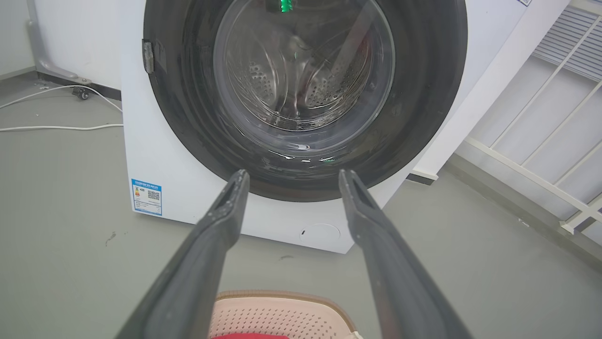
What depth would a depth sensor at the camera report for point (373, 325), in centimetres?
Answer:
~58 centimetres.
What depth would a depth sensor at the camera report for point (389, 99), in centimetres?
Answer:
~40 centimetres.
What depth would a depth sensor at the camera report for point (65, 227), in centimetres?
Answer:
~53 centimetres.
